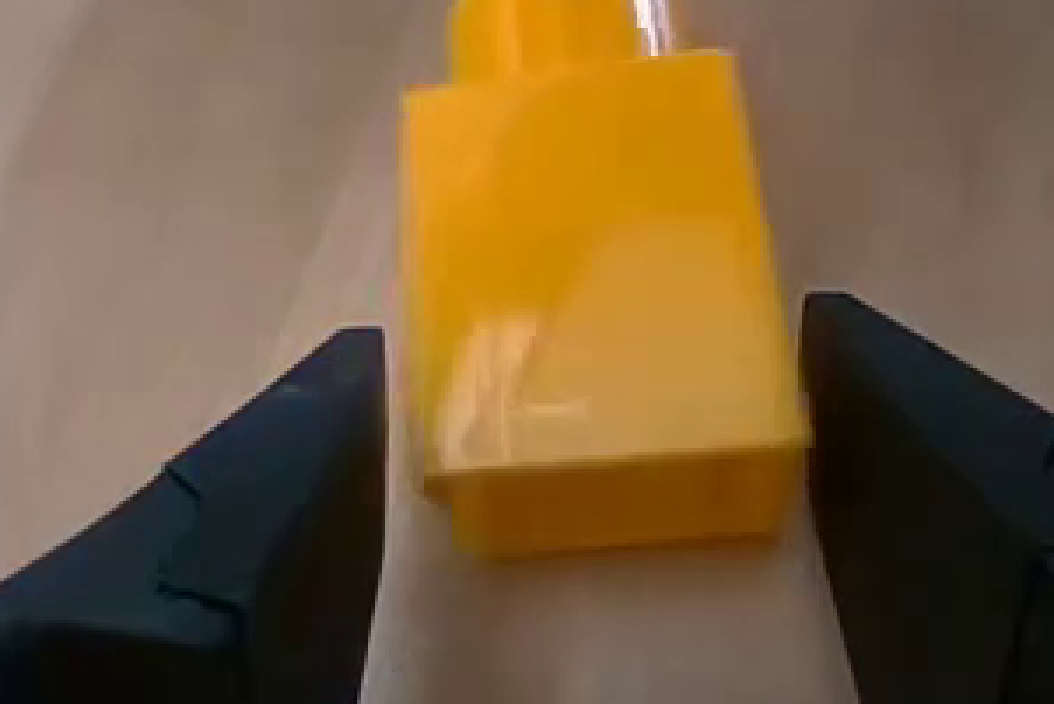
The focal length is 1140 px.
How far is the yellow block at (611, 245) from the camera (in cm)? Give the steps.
Actual span ≈ 3.1 cm
Edge pixels: (405, 262), (768, 233)
Span in pixels = √((768 − 405)² + (262 − 233)²) = 364 px
Depth = focal length × actual span ÷ span in pixels = 1140 × 3.1 ÷ 364 = 9.7 cm
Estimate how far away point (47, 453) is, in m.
0.13
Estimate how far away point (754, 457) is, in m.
0.09
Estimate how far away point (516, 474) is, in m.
0.09
